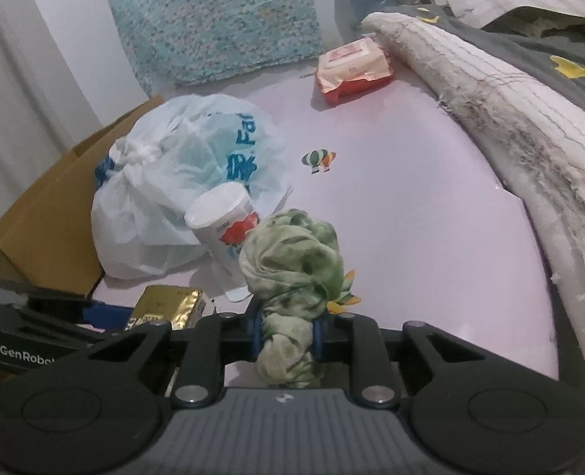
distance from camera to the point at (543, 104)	16 cm
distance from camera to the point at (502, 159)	19 cm
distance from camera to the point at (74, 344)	11 cm
